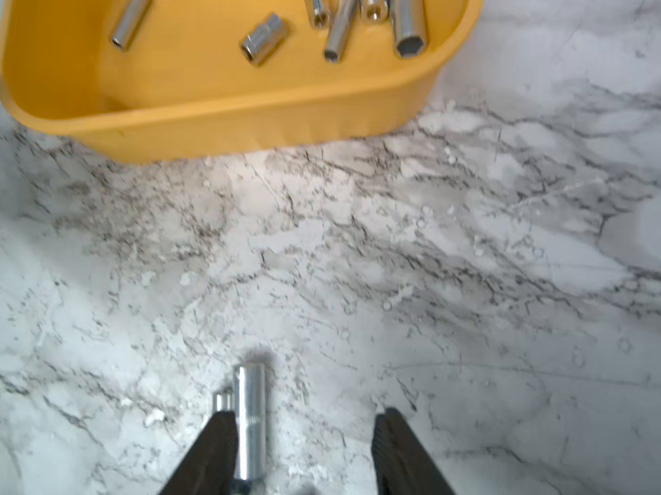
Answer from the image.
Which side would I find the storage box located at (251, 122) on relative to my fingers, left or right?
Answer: left
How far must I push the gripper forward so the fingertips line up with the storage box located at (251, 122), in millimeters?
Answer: about 113 millimeters
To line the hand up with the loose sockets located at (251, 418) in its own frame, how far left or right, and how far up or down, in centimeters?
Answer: left: 2.7 centimeters, then down: 6.3 centimeters
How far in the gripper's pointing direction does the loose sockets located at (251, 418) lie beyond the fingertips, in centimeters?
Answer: about 5.2 centimeters
